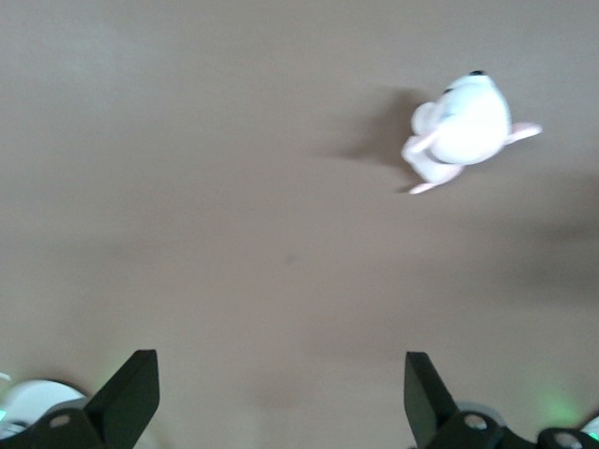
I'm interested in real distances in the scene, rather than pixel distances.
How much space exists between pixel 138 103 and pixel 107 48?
0.085 m

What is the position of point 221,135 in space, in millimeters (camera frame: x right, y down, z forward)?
(-117, -134, 630)

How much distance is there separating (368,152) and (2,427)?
691 mm

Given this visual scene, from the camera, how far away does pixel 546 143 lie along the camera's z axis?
654 millimetres

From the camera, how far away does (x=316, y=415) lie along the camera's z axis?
29.56 inches

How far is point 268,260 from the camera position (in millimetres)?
680

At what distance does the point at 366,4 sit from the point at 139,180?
424 mm

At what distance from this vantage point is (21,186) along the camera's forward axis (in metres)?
0.635

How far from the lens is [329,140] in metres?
0.639

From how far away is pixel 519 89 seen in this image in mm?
632

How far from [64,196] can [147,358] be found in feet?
1.944

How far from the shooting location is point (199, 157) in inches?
25.05

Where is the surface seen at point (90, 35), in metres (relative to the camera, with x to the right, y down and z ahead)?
(-0.296, -0.268, 0.588)

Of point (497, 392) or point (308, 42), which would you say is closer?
point (308, 42)

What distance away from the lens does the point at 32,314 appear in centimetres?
68.5

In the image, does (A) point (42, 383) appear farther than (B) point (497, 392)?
No

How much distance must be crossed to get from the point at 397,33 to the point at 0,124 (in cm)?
59.6

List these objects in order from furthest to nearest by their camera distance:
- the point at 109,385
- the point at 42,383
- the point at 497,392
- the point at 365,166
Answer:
the point at 497,392
the point at 42,383
the point at 365,166
the point at 109,385

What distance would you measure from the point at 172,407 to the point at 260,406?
0.154m

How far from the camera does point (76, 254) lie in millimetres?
664

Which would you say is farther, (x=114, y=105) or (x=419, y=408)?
(x=114, y=105)

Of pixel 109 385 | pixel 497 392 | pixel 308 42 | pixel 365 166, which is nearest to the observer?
pixel 109 385

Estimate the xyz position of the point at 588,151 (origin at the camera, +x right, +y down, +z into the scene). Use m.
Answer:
(0.468, -0.118, 0.660)
